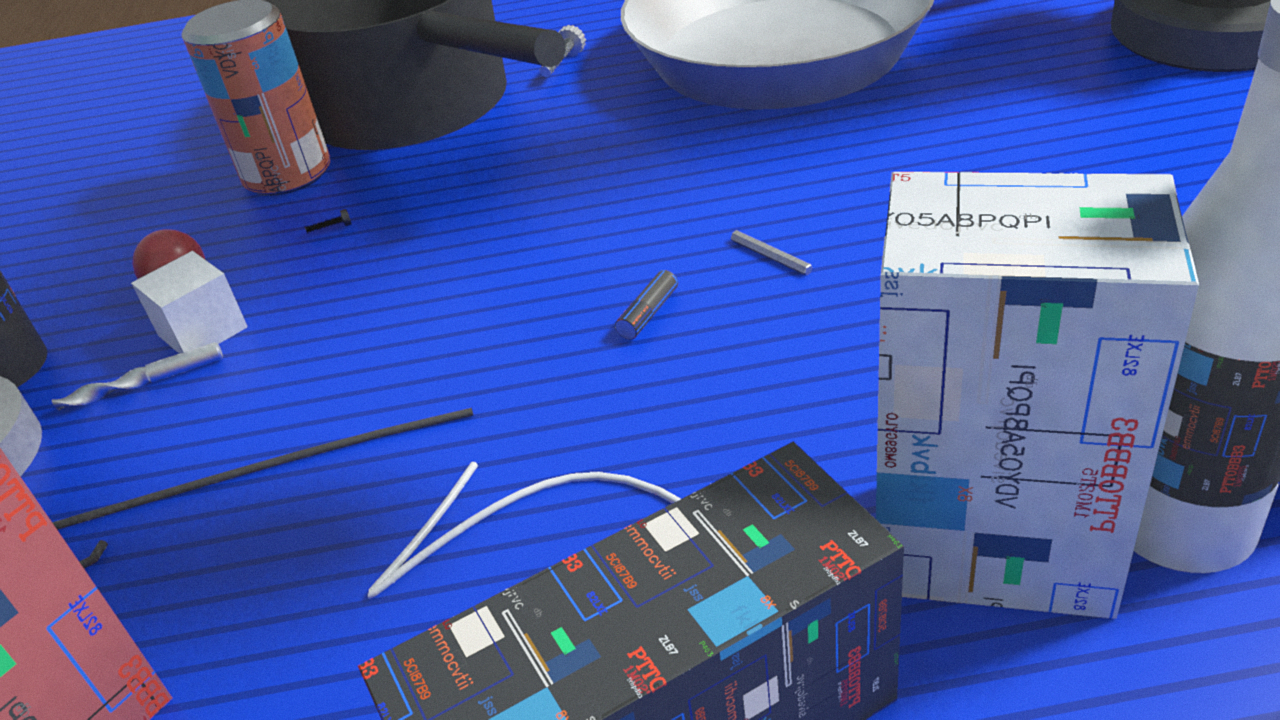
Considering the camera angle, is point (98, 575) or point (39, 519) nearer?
point (39, 519)

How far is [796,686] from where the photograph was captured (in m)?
0.39

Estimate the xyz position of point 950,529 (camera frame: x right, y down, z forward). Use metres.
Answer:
(0.122, 0.066, 0.434)

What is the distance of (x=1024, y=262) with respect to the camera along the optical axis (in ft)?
1.18

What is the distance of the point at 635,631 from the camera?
1.175 ft

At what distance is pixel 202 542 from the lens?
543 millimetres

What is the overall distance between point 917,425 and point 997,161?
374mm

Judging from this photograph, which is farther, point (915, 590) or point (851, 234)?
point (851, 234)

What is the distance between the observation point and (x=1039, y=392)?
0.38 m

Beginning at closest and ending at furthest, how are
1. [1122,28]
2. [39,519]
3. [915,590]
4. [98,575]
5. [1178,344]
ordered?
[1178,344] → [39,519] → [915,590] → [98,575] → [1122,28]

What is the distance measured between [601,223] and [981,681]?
0.39 m

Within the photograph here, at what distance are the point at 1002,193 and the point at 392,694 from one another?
0.27 metres

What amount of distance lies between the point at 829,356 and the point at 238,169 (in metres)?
0.46

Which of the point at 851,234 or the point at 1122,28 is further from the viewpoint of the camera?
the point at 1122,28

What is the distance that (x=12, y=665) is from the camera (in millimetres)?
406

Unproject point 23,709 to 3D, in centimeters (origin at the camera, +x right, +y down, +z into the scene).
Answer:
(-23.0, 13.1, 41.5)

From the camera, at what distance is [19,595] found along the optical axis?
400 mm

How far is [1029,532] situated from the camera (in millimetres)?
426

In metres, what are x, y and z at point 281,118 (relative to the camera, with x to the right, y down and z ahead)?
(-0.247, -0.167, 0.765)

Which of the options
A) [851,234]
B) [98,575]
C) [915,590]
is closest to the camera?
[915,590]

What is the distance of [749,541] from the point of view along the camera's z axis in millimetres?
381

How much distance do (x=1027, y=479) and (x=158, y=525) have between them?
0.41 meters

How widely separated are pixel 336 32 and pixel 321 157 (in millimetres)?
89
